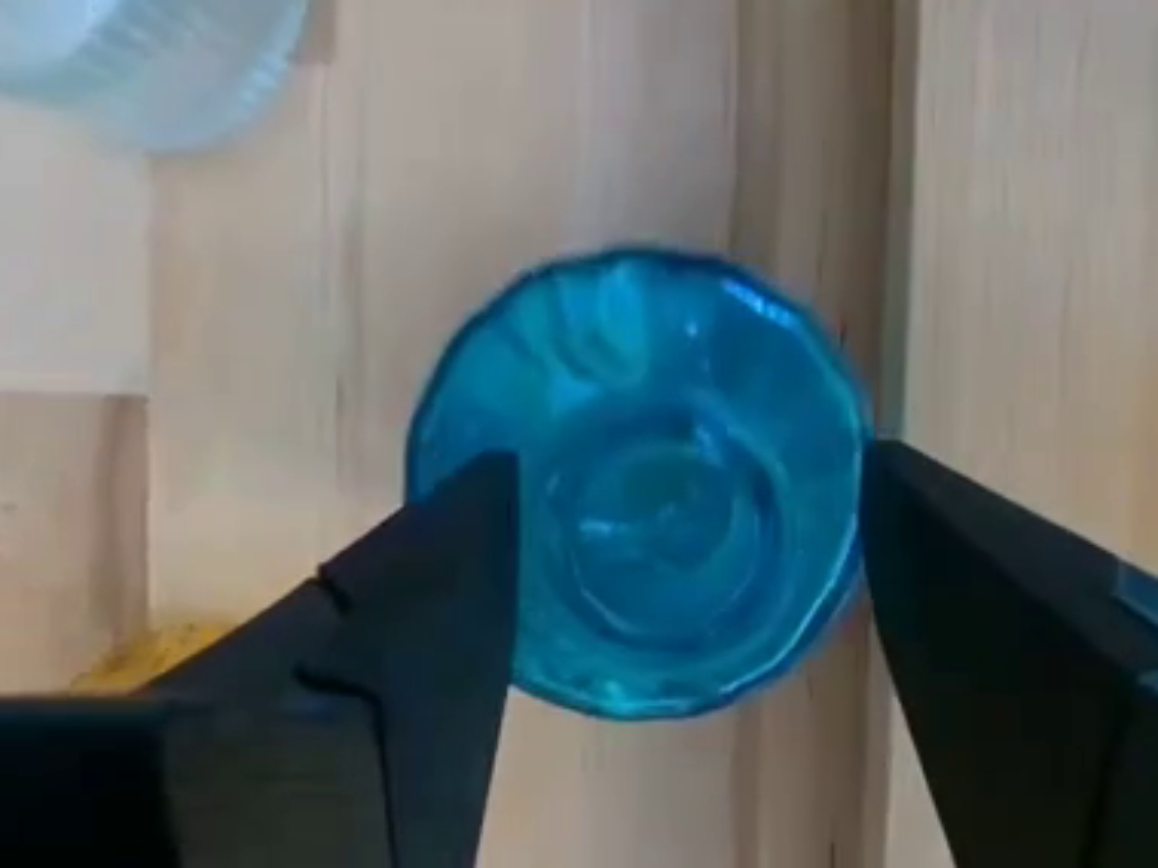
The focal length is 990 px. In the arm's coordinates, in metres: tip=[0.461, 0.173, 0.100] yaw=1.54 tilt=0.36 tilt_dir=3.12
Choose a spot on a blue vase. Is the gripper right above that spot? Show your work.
Blue vase: at (643, 481)
Going straight down, the gripper lands at: (694, 484)
Offset right in the image ≈ -0.006 m
Offset up in the image ≈ 0.001 m
Image right, in the arm's axes = (cos(yaw), sin(yaw)) = (cos(1.54), sin(1.54)) = (0.031, 1.000)
Image up, in the arm's axes = (-sin(yaw), cos(yaw)) = (-1.000, 0.031)
Move = offset right × image right + offset up × image up = -0.006 × (0.031, 1.000) + 0.001 × (-1.000, 0.031) = (-0.001, -0.006) m
New position = tip + move = (0.461, 0.173) + (-0.001, -0.006) = (0.460, 0.167) m
Distance to move = √((-0.001)² + (-0.006)²) = 0.006 m
Lined up (within 0.02 m)? 0.006 < 0.02, so yes
